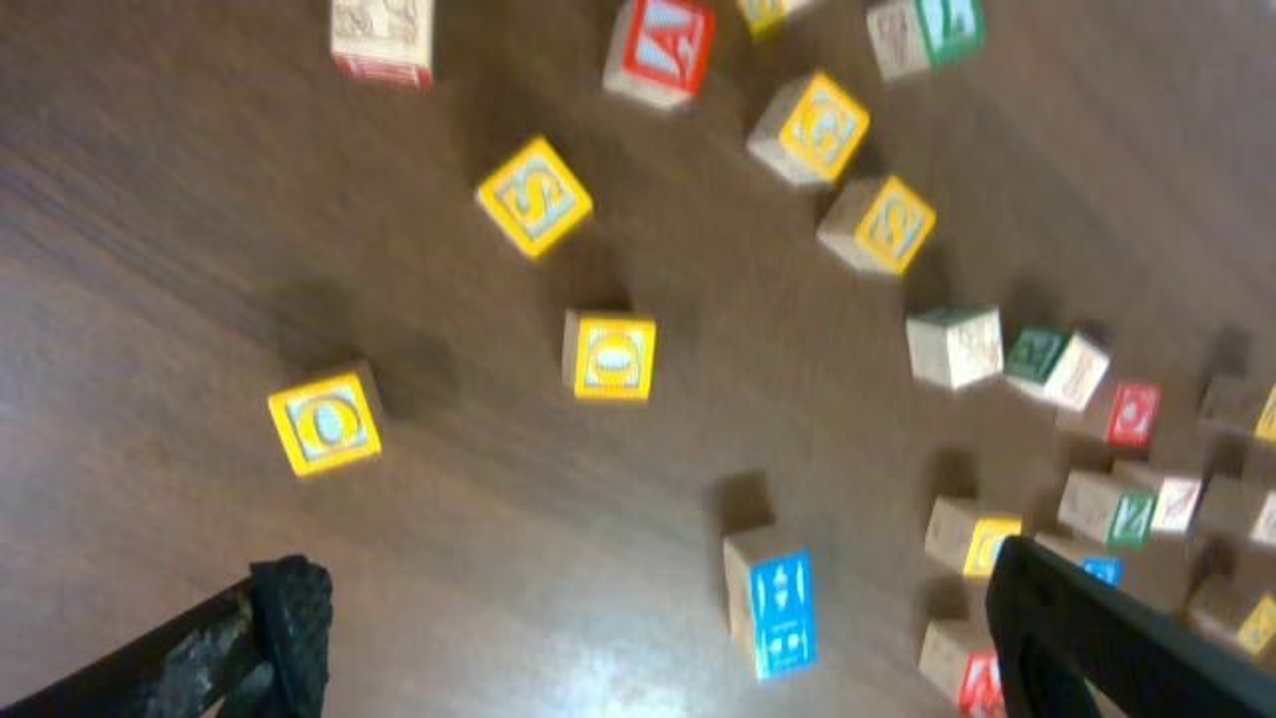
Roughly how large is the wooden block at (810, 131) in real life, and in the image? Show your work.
True size ~ 4.2 cm
Endpoints: (778, 173), (843, 90)
Size in the image = sqrt((843 - 778)**2 + (173 - 90)**2) = 105 px
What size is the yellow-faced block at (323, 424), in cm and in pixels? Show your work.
True size ~ 3.2 cm
Endpoints: (281, 438), (372, 410)
Size in the image = sqrt((372 - 281)**2 + (438 - 410)**2) = 95 px
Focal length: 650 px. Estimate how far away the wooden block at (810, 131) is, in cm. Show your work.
Distance = focal length * true size / size in the image = 650 * 4.2 / 105 = 26.0 cm
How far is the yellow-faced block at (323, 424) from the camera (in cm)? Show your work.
Distance = focal length * true size / size in the image = 650 * 3.2 / 95 = 21.9 cm
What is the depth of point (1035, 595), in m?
0.08
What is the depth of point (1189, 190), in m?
0.36
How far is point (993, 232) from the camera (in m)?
0.33
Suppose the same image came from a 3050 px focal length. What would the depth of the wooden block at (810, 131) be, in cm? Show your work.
Distance = focal length * true size / size in the image = 3050 * 4.2 / 105 = 122.0 cm
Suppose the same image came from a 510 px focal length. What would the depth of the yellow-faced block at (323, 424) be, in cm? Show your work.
Distance = focal length * true size / size in the image = 510 * 3.2 / 95 = 17.2 cm
